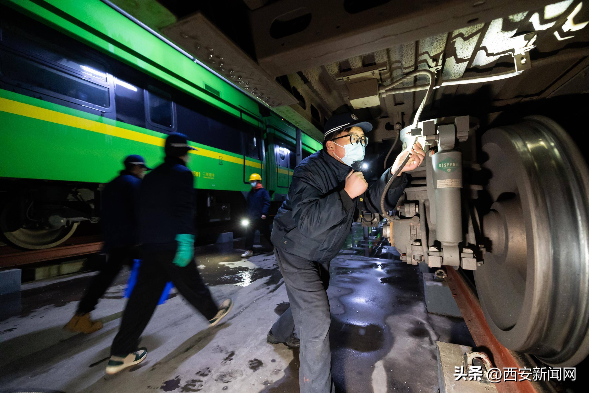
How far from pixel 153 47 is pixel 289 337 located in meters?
4.47

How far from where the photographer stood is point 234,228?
659 cm

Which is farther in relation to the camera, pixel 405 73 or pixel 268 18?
pixel 405 73

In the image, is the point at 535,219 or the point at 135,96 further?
the point at 135,96

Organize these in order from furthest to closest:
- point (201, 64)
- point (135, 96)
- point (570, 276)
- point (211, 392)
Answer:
1. point (201, 64)
2. point (135, 96)
3. point (211, 392)
4. point (570, 276)

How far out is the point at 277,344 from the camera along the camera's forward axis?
188 cm

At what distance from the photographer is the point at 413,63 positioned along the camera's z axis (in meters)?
1.41

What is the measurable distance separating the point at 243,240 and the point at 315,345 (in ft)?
18.4

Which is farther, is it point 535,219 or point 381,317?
point 381,317

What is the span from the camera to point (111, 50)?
312 centimetres

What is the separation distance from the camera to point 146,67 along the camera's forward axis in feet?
11.6

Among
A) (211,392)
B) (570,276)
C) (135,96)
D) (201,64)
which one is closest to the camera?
(570,276)

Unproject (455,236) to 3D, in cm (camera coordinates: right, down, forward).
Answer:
(87, 21, 124)

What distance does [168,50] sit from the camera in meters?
3.85

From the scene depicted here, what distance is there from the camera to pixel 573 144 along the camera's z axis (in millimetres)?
1094

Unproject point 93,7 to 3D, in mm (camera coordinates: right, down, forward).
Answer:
(-2536, -2378, 2887)

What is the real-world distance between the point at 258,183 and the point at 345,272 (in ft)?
9.04

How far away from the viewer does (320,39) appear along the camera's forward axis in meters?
0.99

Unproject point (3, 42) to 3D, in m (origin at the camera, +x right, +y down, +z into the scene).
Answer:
(-2.98, -1.58, 2.34)

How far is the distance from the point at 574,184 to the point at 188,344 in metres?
2.62

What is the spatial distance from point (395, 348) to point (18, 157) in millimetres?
4044

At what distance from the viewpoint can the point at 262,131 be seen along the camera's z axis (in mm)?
6289

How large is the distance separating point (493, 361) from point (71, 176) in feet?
14.0
